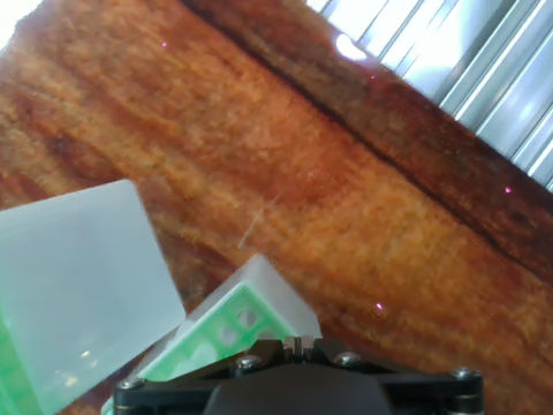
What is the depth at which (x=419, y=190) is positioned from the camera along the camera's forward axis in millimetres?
442

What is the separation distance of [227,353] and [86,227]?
13.7 centimetres

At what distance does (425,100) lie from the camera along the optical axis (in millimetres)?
435

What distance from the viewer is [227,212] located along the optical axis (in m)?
0.450

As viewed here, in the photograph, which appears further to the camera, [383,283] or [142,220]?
[383,283]

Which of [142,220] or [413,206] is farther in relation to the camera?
[413,206]

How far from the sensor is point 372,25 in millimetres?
433

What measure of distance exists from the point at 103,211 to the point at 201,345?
0.130m

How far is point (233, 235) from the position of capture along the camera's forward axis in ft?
1.482

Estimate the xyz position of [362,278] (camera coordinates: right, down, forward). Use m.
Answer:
(0.075, 0.062, 0.451)

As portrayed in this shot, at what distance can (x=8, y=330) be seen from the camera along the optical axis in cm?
31.8

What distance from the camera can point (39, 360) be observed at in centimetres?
32.6

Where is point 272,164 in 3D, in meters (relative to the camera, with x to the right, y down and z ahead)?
(-0.003, -0.037, 0.445)

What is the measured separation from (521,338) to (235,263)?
0.260 meters

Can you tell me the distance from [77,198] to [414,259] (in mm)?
274

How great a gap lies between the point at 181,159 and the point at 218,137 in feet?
0.120

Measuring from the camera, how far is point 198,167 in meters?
0.448

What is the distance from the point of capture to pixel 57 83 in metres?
0.445

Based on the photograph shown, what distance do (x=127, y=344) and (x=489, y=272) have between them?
0.989 feet

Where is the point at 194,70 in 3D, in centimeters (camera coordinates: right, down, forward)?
(-6.9, -11.4, 44.0)

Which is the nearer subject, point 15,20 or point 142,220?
point 142,220
